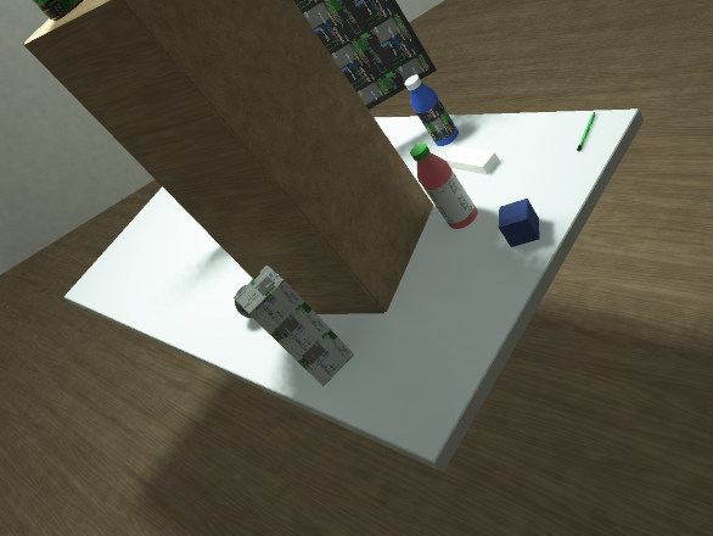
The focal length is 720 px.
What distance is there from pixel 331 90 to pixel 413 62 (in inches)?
14.18

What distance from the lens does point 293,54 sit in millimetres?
1069

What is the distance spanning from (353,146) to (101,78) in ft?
1.28

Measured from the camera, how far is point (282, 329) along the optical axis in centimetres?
109.9

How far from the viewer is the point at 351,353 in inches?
46.41

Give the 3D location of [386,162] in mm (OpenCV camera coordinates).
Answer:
(51, -181, 1228)

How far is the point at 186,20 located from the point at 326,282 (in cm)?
47.1

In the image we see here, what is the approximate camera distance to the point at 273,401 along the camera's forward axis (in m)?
2.64

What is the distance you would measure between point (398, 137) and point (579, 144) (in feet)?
1.54

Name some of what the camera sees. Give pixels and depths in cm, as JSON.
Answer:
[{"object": "block", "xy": [471, 160], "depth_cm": 132.4}, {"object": "bottle", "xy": [431, 112], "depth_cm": 139.3}, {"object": "box", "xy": [293, 324], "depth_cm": 110.6}]

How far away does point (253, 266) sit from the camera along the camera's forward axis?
1258 millimetres

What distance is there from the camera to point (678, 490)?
164.5 centimetres

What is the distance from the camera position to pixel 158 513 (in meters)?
2.58

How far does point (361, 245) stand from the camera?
3.833ft

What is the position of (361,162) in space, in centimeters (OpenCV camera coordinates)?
(0.9, -17.3, 117.9)
